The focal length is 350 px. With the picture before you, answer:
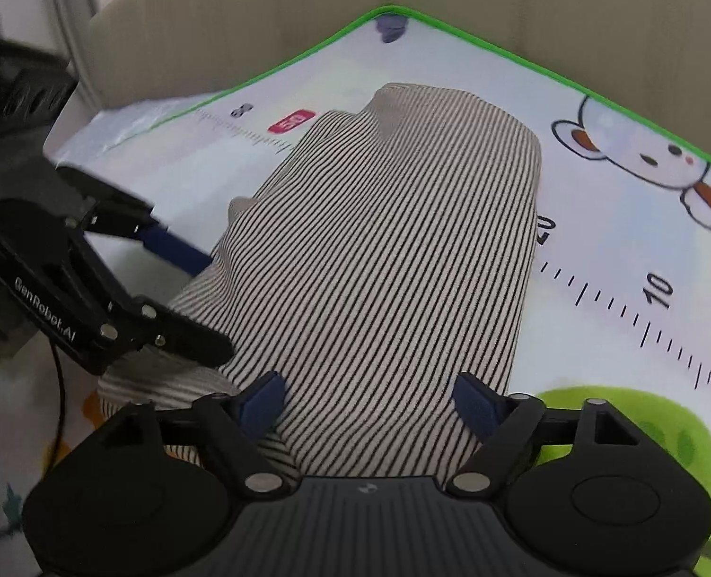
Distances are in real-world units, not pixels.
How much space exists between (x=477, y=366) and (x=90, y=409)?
26.4cm

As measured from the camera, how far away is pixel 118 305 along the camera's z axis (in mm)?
134

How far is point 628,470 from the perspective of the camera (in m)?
0.048

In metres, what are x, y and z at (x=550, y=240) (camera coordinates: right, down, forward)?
(0.142, -0.036, 0.233)

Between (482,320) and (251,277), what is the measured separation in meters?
0.137

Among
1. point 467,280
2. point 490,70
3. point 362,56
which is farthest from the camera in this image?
point 362,56

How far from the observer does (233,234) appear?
0.768 ft

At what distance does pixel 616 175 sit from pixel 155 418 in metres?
0.387

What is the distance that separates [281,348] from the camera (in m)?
0.186

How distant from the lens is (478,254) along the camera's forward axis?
0.209 meters

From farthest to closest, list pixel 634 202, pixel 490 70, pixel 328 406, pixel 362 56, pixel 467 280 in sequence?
pixel 362 56, pixel 490 70, pixel 634 202, pixel 467 280, pixel 328 406

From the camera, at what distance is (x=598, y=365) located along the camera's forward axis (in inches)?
6.74

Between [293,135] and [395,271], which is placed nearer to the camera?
[395,271]

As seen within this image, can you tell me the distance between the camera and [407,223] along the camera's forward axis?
0.736 ft

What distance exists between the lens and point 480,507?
0.049 meters

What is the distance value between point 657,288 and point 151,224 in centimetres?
36.7

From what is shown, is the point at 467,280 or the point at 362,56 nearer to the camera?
the point at 467,280

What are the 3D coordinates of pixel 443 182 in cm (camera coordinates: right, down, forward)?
(6.1, -7.5, 24.0)

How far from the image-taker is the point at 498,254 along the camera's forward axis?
0.684 ft

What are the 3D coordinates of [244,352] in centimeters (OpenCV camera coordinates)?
(-6.0, 3.4, 18.7)

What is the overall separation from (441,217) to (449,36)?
0.339 meters

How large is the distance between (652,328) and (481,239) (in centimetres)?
13.4

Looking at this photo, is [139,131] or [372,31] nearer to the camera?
[372,31]
